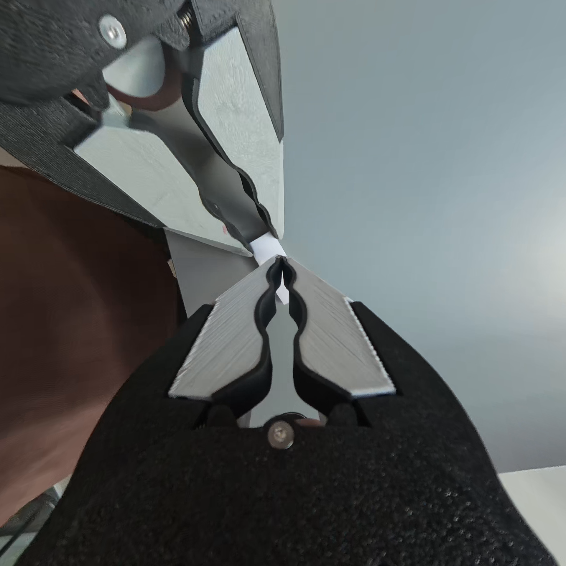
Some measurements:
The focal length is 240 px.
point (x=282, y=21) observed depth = 13.6 centimetres
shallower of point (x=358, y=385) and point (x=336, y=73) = Point (x=358, y=385)
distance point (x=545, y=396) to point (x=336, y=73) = 29.0 centimetres
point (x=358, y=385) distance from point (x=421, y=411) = 1.6 centimetres
